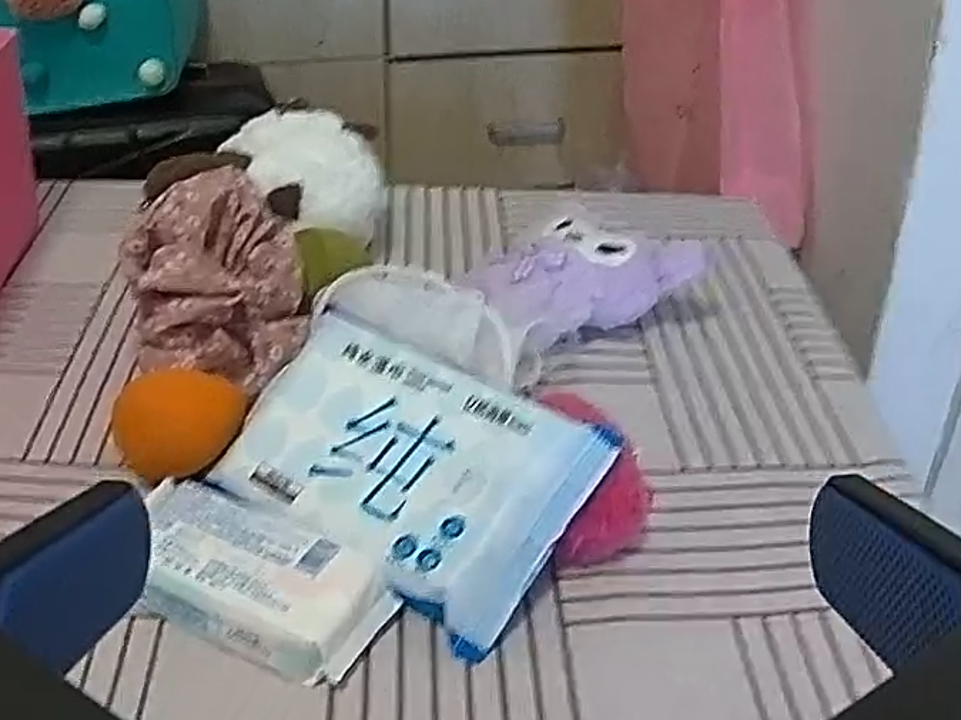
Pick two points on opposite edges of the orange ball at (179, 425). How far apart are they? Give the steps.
Physical size ≈ 4.2 cm
Edges: (126, 385), (219, 455)
Apparent size = √((219 − 126)² + (455 − 385)²) = 116 px
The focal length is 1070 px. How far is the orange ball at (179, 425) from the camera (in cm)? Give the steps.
Distance = focal length × physical size / apparent size = 1070 × 4.2 / 116 = 38.7 cm
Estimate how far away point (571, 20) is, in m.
1.32
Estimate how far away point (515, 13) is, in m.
1.30
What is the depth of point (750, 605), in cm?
33.0
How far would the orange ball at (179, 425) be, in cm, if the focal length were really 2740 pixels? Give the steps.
Distance = focal length × physical size / apparent size = 2740 × 4.2 / 116 = 99.2 cm
